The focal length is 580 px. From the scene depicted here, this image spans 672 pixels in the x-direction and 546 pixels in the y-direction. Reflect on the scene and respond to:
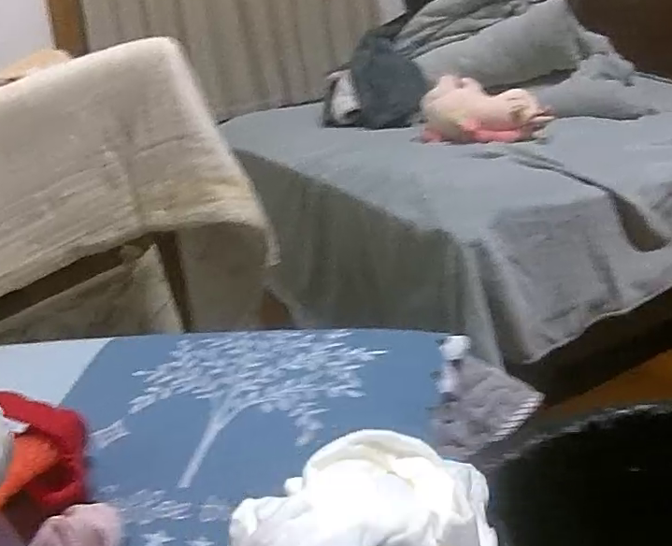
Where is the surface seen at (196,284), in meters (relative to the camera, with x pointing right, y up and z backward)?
(-0.207, -0.013, -0.843)

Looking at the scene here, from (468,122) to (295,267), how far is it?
0.624m

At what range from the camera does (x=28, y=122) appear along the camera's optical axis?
0.672 metres

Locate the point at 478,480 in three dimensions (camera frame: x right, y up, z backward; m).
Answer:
(0.027, -0.038, -0.100)

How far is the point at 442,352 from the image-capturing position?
0.451 m

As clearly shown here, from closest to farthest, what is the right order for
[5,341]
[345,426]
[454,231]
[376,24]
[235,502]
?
[235,502] → [345,426] → [454,231] → [5,341] → [376,24]

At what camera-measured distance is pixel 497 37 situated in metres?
1.567

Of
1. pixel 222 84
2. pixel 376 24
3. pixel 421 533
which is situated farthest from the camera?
pixel 376 24

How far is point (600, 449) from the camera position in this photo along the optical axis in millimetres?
302

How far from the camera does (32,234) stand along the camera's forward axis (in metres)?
0.714

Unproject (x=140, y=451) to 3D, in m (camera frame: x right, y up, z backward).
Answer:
(-0.143, -0.123, -0.382)

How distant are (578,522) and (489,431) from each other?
15.5 cm

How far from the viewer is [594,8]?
8.749 feet

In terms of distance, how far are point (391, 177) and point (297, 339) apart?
680 mm

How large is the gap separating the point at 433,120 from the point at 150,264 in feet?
4.328

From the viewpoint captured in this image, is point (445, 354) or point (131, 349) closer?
point (445, 354)

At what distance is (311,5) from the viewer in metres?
2.738

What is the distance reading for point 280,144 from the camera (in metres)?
1.709

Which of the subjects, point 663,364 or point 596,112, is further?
point 596,112

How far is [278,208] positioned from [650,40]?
214.0 centimetres

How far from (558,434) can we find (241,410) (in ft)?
0.735

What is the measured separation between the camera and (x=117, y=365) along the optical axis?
500 millimetres
